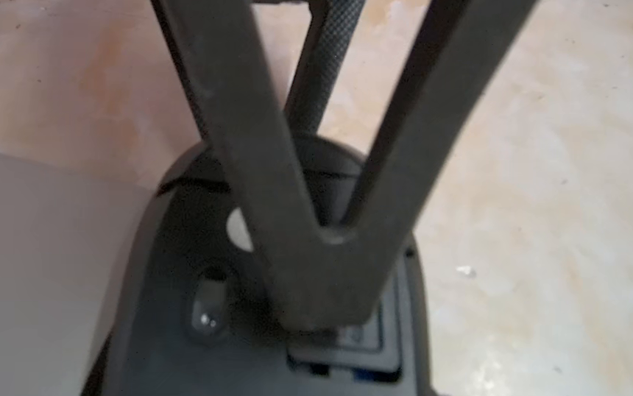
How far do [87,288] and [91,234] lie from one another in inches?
0.57

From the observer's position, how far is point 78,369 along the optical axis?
0.099 metres

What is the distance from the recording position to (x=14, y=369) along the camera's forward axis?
0.097 m

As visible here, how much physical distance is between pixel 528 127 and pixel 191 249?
0.430 ft

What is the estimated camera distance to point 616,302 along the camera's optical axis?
0.137m

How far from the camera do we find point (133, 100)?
16.4 centimetres

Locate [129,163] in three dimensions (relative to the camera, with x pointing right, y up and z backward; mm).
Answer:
(-57, 10, -146)

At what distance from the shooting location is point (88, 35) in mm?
185

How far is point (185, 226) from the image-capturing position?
94mm

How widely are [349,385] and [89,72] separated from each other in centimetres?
14.3

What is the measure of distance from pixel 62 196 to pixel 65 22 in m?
0.100

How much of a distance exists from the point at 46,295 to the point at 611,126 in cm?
18.2

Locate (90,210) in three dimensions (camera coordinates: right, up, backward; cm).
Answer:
(-5.8, -0.3, -12.3)

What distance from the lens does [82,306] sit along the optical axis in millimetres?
107

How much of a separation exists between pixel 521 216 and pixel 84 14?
7.04 inches

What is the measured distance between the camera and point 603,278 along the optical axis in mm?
141

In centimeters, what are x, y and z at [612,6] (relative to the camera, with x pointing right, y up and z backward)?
(13.3, 8.3, -23.8)

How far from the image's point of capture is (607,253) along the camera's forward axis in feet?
0.480
